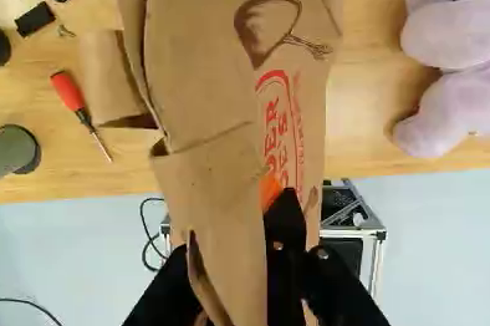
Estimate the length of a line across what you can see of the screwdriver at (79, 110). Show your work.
Actual span ≈ 17.0 cm
Opposite edges: (57, 73), (111, 162)
Span in pixels = sqrt((111 - 57)^2 + (162 - 73)^2) = 104 px
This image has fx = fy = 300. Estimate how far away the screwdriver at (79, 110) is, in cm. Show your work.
Depth = focal length * actual span / span in pixels = 300 * 17.0 / 104 = 49.0 cm
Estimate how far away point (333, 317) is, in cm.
10.9
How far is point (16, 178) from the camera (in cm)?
54.4
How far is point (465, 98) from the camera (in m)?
0.388
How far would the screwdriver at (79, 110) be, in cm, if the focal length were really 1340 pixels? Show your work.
Depth = focal length * actual span / span in pixels = 1340 * 17.0 / 104 = 219.0 cm
